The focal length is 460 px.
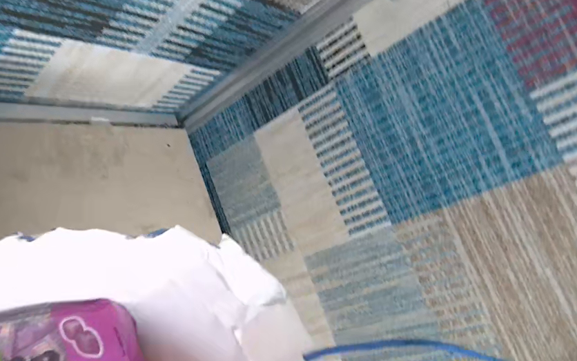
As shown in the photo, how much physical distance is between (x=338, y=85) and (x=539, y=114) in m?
0.238

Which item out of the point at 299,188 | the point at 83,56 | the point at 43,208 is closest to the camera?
the point at 43,208

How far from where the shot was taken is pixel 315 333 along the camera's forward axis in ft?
2.636

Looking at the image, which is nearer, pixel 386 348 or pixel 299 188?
pixel 386 348

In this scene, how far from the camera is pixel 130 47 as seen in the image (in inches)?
23.84

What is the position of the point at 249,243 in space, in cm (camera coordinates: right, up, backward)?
(-7.3, -10.6, -85.6)

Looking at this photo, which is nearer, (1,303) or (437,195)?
(1,303)

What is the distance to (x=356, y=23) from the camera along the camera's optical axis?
0.762m

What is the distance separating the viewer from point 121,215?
0.625 metres

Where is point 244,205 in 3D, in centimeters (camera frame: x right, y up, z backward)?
(-8.2, -4.1, -85.7)

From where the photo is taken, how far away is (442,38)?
0.715m

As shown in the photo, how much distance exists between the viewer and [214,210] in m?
0.823

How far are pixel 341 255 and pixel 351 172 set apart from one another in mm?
120

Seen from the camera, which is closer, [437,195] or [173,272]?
[173,272]

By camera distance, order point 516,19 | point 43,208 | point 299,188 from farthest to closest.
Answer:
point 299,188
point 516,19
point 43,208

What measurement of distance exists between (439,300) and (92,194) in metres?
0.492

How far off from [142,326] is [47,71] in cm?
36.8

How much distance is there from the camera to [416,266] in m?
0.734

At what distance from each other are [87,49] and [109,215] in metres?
0.208

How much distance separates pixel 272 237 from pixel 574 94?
408 mm

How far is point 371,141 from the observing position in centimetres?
75.6

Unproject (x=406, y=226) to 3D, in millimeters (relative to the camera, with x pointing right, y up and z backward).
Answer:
(151, -63, -738)

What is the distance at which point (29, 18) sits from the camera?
1.489ft
